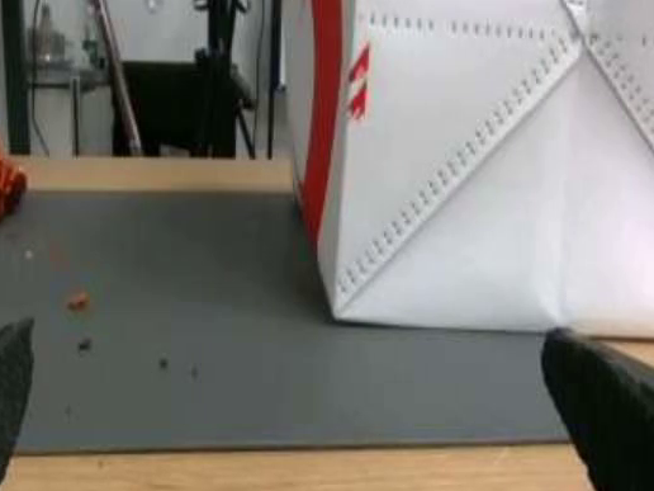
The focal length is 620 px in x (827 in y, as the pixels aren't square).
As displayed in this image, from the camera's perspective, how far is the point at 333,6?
279mm

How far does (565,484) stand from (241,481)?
8.8cm

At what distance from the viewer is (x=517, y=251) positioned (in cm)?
27.2

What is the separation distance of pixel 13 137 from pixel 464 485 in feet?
4.523

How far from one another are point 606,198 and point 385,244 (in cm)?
9.1

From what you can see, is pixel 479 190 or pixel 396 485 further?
pixel 479 190

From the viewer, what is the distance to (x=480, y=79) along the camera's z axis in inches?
10.29

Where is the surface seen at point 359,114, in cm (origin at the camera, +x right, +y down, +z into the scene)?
(1.2, -3.9, 25.6)

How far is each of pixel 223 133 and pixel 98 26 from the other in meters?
0.827

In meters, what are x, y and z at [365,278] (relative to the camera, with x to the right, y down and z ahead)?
(0.015, 0.011, 0.266)

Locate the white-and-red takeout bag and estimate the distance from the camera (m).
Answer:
(562, 109), 0.267 m

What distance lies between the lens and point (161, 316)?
0.869 feet

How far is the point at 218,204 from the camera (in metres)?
0.499

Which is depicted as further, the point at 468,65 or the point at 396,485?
the point at 468,65

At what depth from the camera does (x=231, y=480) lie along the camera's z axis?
0.162 metres

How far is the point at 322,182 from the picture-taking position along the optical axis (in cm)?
30.1

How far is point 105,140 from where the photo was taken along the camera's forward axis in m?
2.486

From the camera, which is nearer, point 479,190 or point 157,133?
point 479,190
